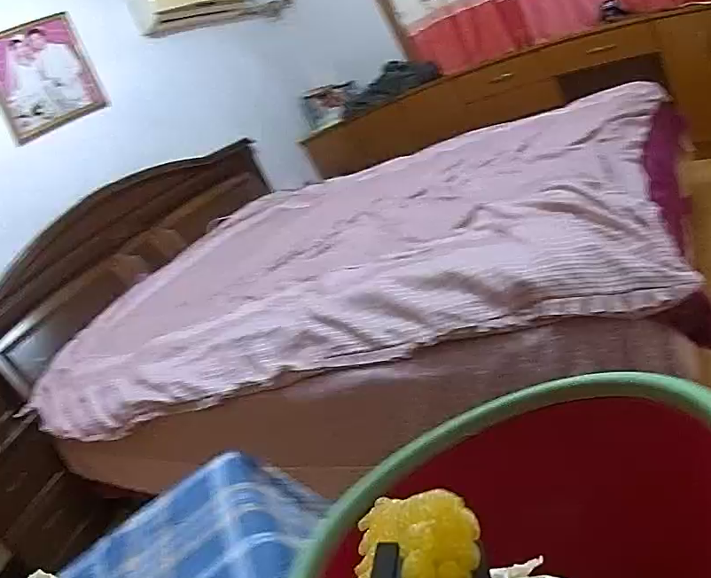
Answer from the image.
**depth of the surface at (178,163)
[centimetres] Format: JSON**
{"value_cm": 278.0}

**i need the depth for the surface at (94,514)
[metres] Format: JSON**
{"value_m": 1.716}

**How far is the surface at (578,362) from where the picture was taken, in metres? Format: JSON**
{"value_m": 0.605}

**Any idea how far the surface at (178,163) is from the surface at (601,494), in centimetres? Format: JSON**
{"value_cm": 284.0}

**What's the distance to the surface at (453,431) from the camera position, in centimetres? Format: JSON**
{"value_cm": 32.0}

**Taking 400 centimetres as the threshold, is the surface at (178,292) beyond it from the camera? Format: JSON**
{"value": false}

